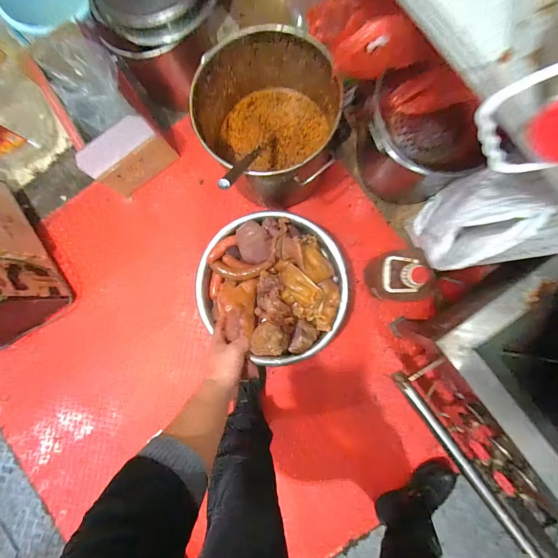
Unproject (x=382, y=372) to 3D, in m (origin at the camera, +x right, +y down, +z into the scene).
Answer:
(0.340, 0.307, 1.073)

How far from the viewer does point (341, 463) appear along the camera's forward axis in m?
1.104

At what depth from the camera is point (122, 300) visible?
3.853 feet

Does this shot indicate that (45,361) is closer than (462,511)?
No

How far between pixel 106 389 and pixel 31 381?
0.821ft

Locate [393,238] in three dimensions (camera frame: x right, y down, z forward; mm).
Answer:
(374, -133, 1064)

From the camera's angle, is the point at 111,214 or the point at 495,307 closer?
the point at 495,307

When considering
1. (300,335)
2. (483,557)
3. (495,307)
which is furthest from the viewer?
(483,557)

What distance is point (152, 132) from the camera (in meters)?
0.933

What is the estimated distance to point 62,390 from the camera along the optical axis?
1.156m

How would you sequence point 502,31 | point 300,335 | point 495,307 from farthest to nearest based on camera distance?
1. point 300,335
2. point 495,307
3. point 502,31

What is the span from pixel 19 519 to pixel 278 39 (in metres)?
1.695

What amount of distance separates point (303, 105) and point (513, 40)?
586 millimetres

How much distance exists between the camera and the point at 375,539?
101.2cm

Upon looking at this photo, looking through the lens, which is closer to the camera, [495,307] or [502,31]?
[502,31]

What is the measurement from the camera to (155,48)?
0.844 meters

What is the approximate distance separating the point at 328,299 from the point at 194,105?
1.995 ft

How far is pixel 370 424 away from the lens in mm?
1083

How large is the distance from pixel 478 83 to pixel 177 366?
1114mm

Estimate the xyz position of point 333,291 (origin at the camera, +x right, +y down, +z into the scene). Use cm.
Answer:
(16.1, 3.6, 97.1)

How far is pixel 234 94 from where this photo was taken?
925 millimetres

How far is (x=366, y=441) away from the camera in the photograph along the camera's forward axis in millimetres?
1088

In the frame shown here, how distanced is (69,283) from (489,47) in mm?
1286
